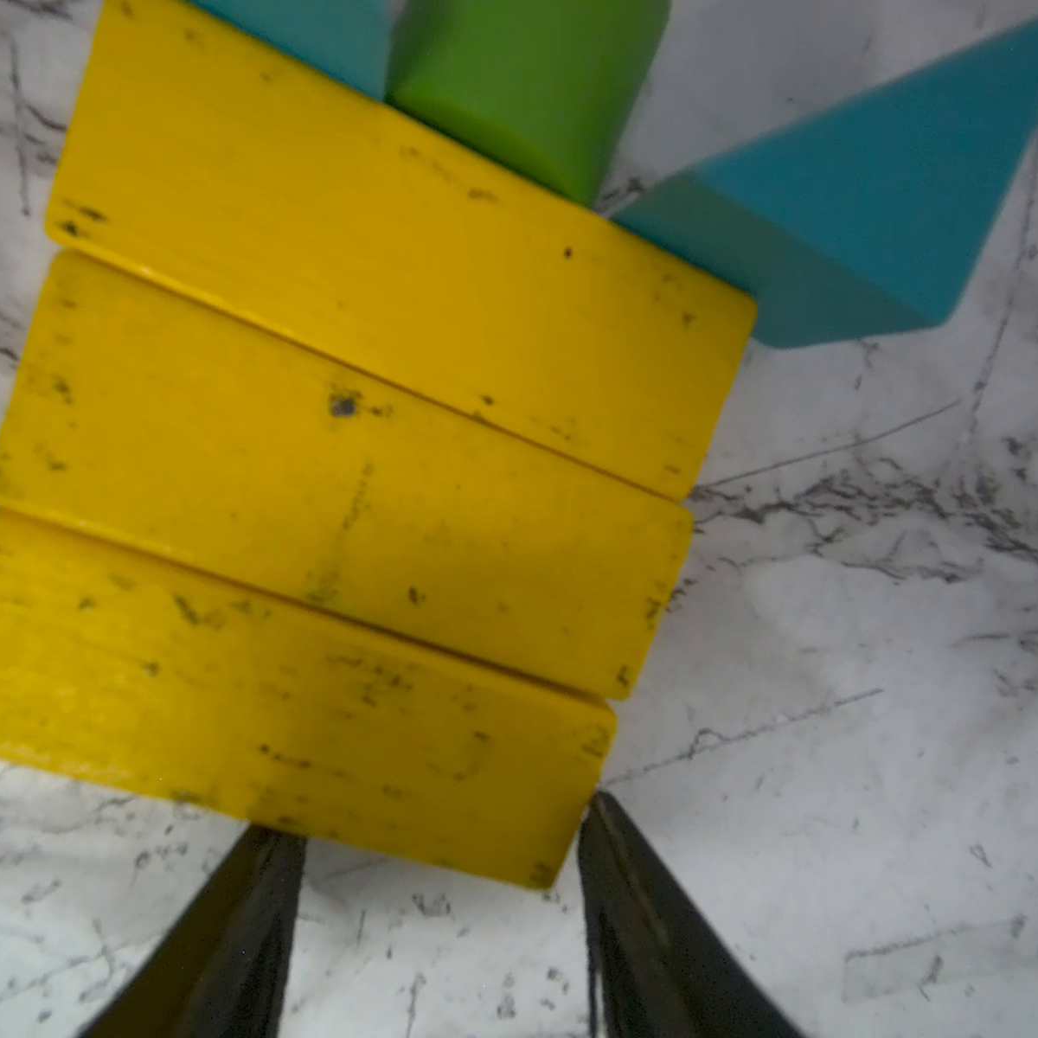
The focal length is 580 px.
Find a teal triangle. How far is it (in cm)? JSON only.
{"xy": [844, 214], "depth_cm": 6.8}
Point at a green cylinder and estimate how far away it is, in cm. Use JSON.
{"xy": [522, 77], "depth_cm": 7.2}
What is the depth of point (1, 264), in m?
0.079
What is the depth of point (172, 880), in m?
0.095
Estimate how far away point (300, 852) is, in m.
0.092
